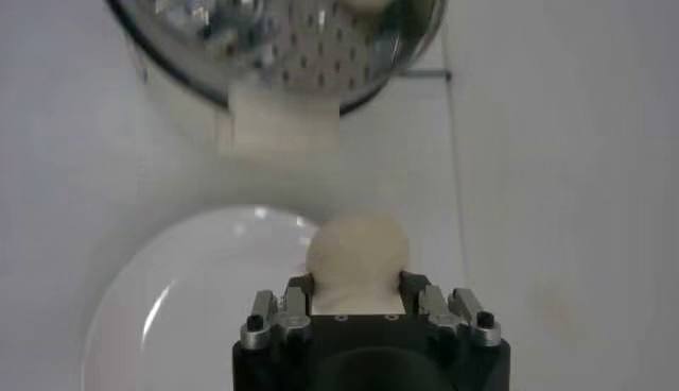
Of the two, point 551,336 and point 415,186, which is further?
point 415,186

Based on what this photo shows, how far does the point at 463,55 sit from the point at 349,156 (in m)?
0.275

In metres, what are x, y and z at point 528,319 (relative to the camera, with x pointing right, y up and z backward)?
(0.252, -0.158, -0.469)

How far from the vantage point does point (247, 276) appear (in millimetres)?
418

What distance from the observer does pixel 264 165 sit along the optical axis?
0.450 metres

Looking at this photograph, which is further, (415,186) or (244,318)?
(415,186)

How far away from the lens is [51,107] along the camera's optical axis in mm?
366

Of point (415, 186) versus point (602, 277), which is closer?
point (602, 277)

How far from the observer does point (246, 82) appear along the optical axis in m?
0.247

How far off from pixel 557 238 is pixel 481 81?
0.262 m

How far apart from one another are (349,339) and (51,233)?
363mm

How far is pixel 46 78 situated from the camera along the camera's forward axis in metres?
0.368

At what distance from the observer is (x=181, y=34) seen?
9.27 inches

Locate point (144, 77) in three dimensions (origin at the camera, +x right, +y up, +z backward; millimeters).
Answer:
(-231, 146, -406)

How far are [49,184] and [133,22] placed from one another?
21.2cm

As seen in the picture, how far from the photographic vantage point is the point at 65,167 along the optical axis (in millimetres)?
364

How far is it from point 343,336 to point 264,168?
1.083 ft

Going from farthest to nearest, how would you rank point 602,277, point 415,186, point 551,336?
point 415,186 > point 551,336 > point 602,277

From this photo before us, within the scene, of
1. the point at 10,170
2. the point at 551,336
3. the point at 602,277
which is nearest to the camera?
the point at 10,170

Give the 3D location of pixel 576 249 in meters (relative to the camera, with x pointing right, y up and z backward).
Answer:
(0.279, -0.056, -0.412)

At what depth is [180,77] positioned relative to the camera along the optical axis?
27.3 cm

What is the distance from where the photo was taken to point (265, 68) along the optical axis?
0.314 metres

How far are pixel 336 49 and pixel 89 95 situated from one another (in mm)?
277
